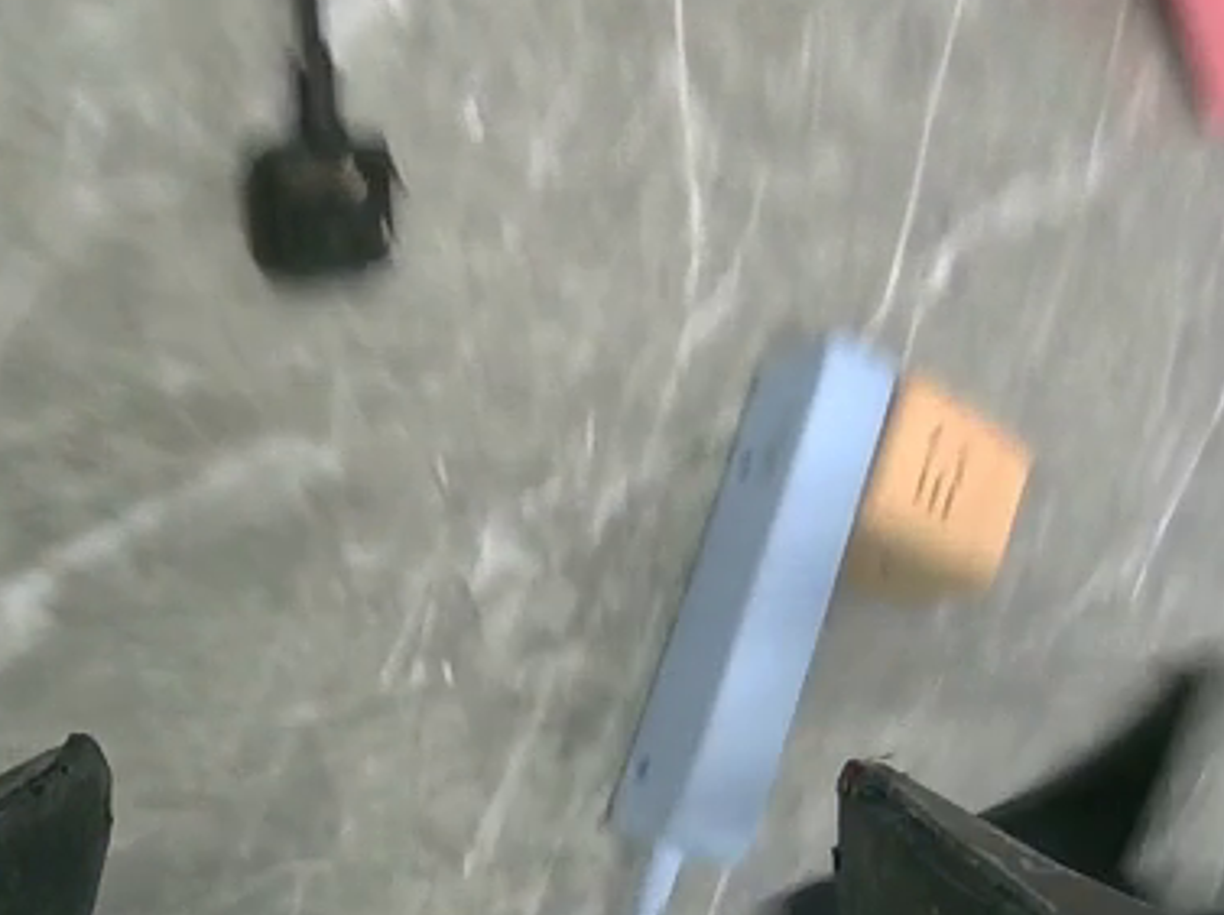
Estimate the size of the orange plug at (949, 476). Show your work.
Physical span: about 7.0 cm
Opposite edges: (909, 603), (971, 408)
Apparent span = sqrt((971 - 909)^2 + (603 - 408)^2) = 205 px
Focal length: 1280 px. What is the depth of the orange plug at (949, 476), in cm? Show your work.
Distance from the camera = focal length * physical span / apparent span = 1280 * 7.0 / 205 = 43.7 cm
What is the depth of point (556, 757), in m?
0.391
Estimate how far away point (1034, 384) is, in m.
0.552
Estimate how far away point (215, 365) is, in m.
0.316
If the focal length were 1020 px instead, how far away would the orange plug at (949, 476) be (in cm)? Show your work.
Distance from the camera = focal length * physical span / apparent span = 1020 * 7.0 / 205 = 34.8 cm
